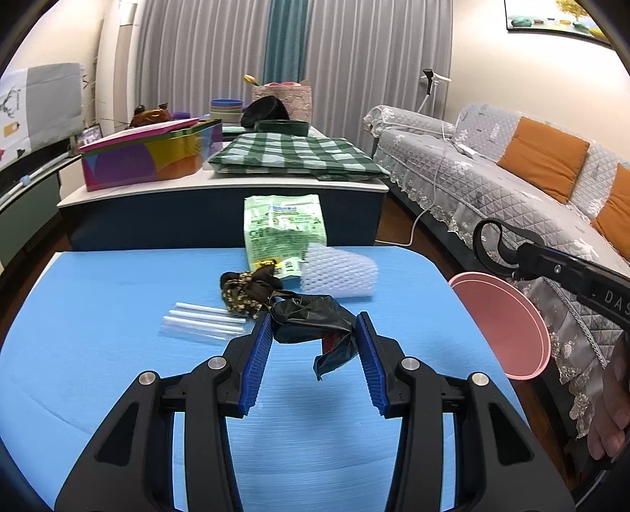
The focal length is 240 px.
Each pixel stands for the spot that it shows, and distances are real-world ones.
Euclidean the point at [124, 301]–the point at [173, 208]:
147 millimeters.
farther item, the point at [405, 78] vs the point at [147, 368]:
The point at [405, 78].
camera range to the point at [173, 208]:
301 millimeters.
